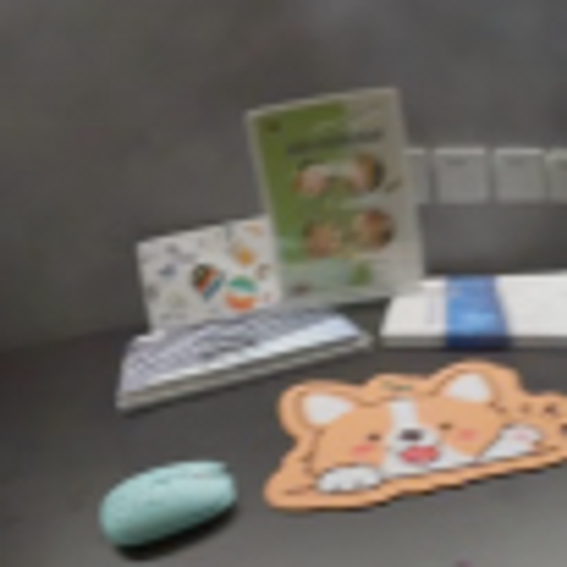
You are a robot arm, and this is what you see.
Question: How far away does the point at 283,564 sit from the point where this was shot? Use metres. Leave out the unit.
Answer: 0.265

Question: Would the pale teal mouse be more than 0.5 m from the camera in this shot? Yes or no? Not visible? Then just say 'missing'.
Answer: no

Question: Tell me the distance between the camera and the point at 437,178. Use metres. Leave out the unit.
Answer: 0.740

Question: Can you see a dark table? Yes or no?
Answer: yes

